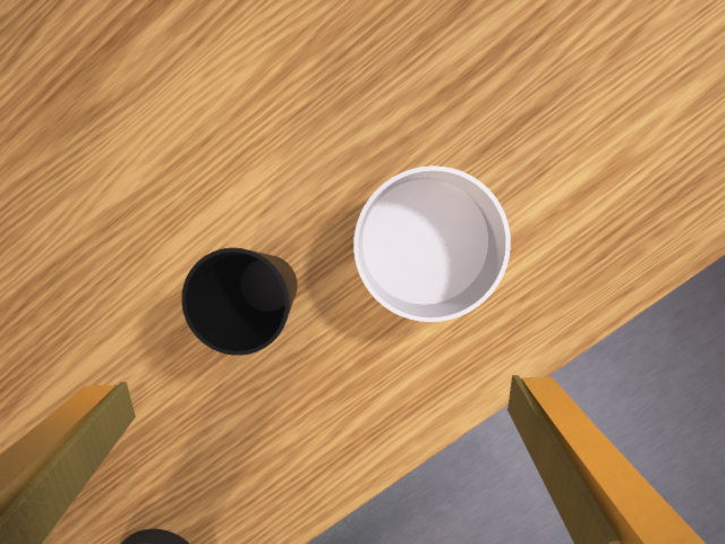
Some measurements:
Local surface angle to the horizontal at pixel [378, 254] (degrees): 0°
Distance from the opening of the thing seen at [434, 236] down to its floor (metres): 0.04 m
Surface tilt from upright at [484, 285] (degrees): 2°
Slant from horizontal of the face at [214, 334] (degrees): 82°
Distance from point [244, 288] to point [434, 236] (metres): 0.17 m
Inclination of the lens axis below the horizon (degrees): 83°
